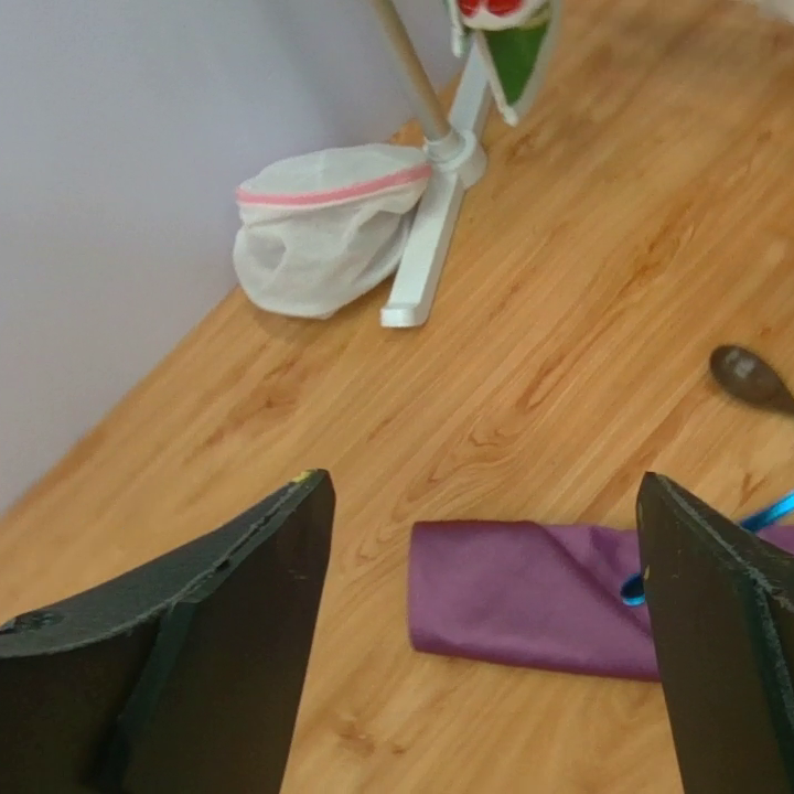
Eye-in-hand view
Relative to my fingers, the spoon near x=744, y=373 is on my right.
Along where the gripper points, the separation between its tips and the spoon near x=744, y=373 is 8.6 in.
